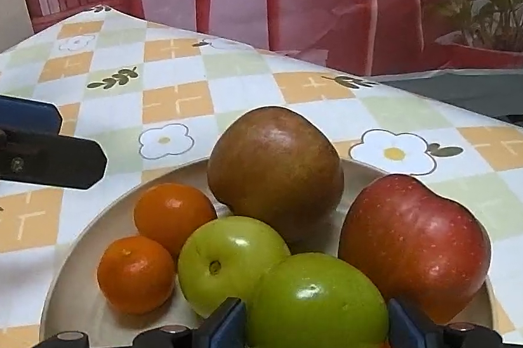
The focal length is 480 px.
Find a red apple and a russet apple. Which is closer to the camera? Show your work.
Red apple: pixel (413, 245), depth ~ 17.0 cm
Russet apple: pixel (277, 166), depth ~ 20.7 cm
Compare the depths: 17.0 < 20.7
Closer to the camera: red apple
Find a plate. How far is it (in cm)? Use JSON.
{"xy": [80, 245], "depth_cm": 21.1}
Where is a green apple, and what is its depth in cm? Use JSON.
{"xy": [318, 324], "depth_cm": 12.7}
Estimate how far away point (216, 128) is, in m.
0.327
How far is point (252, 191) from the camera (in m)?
0.207
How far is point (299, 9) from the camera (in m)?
0.818
